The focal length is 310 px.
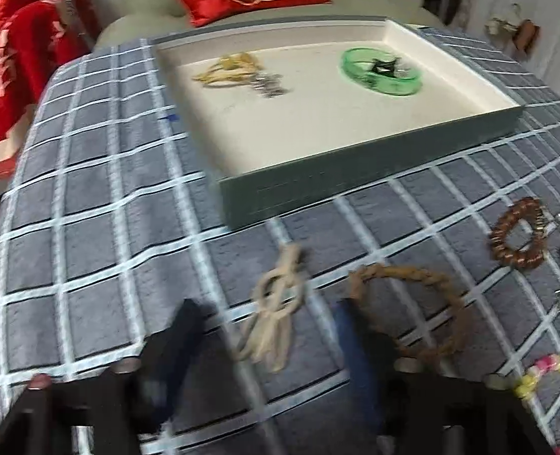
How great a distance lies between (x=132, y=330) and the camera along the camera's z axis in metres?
0.12

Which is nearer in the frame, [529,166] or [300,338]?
[300,338]

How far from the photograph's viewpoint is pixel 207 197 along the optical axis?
6.38 inches

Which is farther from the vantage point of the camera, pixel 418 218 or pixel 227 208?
pixel 418 218

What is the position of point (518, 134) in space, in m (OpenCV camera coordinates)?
(0.240, -0.092, 0.233)

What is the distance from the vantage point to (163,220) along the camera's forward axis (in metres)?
0.15

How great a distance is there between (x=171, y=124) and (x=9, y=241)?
135mm

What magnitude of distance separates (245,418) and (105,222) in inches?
4.77

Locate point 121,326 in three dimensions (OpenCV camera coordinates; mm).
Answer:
(-69, 44, 118)

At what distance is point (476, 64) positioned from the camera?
34.6cm

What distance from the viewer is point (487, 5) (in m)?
1.46

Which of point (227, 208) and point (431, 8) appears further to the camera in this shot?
point (431, 8)

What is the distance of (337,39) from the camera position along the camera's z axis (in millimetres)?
309

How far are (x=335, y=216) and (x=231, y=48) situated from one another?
21.8 centimetres

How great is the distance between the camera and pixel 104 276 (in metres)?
0.13

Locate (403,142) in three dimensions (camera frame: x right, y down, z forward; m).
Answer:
(0.067, -0.046, 0.155)

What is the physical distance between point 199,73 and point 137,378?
25.3 cm

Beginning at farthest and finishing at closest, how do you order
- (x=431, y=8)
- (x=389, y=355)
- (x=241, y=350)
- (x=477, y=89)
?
(x=431, y=8)
(x=477, y=89)
(x=241, y=350)
(x=389, y=355)

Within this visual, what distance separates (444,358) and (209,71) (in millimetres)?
267

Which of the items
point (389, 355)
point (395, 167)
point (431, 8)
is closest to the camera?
point (389, 355)

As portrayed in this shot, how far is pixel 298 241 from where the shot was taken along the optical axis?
148 millimetres

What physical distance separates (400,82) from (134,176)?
21.7cm

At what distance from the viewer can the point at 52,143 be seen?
0.18 metres
